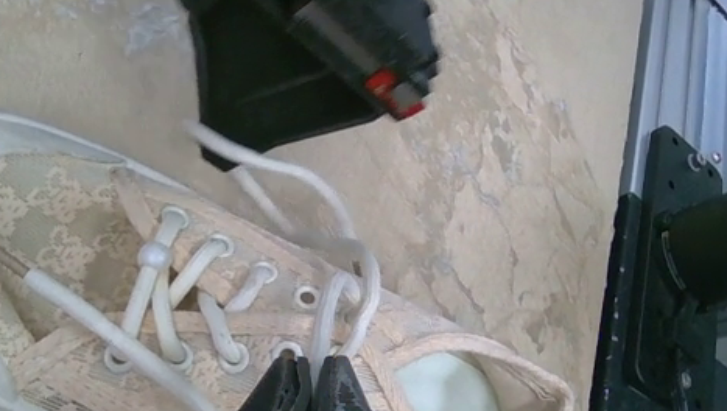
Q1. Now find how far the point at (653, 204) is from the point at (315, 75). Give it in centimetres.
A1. 30.4 cm

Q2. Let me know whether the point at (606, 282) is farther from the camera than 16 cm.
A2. Yes

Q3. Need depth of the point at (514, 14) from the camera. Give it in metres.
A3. 0.441 m

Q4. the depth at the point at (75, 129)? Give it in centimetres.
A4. 25.1 cm

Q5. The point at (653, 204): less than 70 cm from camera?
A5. Yes

